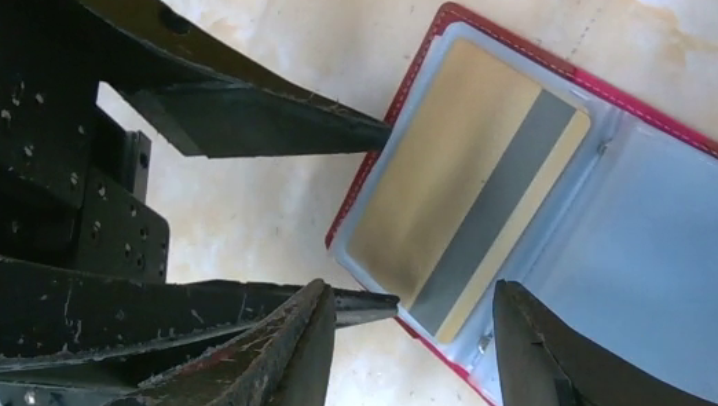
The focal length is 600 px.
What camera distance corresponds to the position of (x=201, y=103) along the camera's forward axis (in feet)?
0.632

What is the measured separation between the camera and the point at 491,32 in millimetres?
192

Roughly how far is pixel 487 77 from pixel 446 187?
0.123 ft

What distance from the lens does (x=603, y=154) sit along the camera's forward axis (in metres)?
0.162

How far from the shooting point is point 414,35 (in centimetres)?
21.7

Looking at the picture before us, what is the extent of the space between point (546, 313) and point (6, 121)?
0.127 metres

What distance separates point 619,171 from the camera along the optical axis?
159 millimetres

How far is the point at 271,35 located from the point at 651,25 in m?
0.165

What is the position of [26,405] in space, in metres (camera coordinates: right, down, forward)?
(-0.083, 0.051, 0.160)

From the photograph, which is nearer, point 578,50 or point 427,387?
point 578,50

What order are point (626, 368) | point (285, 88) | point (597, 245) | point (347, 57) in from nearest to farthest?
point (626, 368), point (597, 245), point (285, 88), point (347, 57)

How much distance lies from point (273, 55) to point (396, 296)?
0.130 m

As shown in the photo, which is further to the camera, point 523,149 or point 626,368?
point 523,149

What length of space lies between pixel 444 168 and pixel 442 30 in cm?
5.0

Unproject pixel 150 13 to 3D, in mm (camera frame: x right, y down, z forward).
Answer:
(-56, -51, 169)

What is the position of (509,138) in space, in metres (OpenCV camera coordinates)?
(0.046, -0.020, 0.178)

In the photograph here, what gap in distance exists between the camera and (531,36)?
0.607ft

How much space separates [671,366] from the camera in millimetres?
144

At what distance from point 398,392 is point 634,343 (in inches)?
3.68

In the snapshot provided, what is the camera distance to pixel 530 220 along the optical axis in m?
0.173

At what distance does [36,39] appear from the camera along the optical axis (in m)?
0.158

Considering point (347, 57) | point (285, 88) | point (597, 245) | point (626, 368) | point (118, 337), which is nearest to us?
point (626, 368)

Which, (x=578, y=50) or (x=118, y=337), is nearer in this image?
(x=118, y=337)
